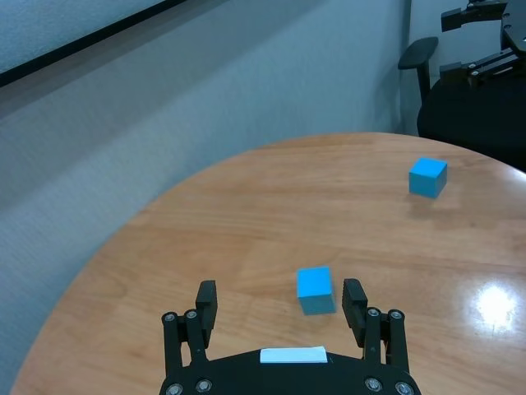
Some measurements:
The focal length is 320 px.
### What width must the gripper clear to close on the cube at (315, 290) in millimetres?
32 millimeters or so.

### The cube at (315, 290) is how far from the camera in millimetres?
Roughly 283 millimeters.

